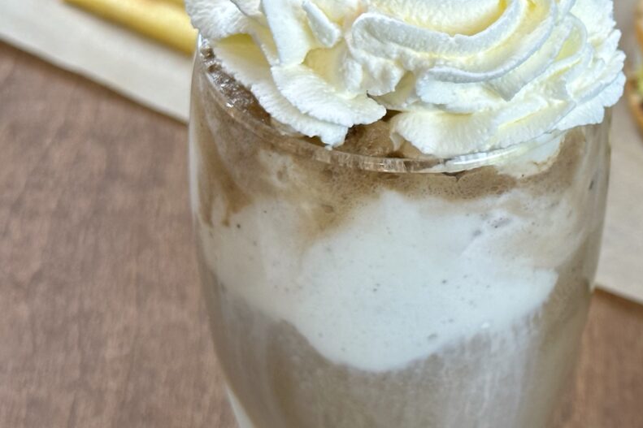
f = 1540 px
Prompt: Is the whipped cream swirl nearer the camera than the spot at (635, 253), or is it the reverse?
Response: The whipped cream swirl.

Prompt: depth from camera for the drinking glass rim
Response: Approximately 269 millimeters.

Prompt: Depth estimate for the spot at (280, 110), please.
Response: Approximately 271 millimeters.

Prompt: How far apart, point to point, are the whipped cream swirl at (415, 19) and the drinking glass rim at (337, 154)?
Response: Approximately 29 millimeters.

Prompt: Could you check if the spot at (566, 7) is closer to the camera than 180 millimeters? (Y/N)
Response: N.

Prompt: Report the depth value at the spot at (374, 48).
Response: Approximately 271 millimeters.

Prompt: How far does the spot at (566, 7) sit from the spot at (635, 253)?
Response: Approximately 209 millimeters.

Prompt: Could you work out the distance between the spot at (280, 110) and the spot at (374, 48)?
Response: Approximately 20 millimeters.

